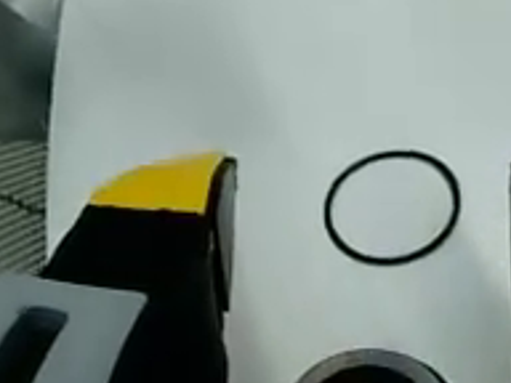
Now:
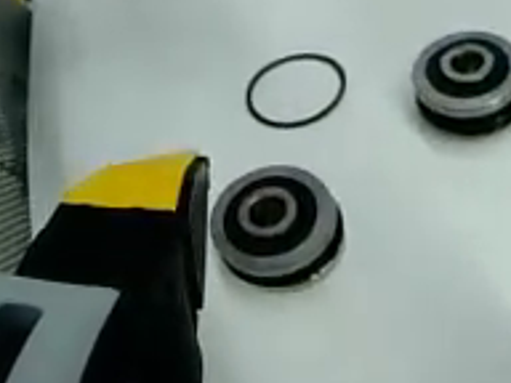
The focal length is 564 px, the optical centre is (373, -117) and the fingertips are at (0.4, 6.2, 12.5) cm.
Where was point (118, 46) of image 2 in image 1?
[142, 64]
